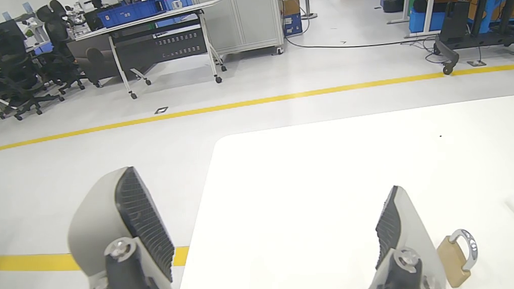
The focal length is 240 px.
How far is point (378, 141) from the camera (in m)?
0.42
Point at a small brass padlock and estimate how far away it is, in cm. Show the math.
Position in the image: (457, 259)
Edges: (451, 234), (468, 278)
Span in pixels = √((468 − 451)² + (278 − 234)²) = 47 px
True span ≈ 4.7 cm
Depth = focal length × true span / span in pixels = 240 × 4.7 / 47 = 24.0 cm
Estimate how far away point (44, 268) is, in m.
1.27
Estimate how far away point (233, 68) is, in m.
2.85
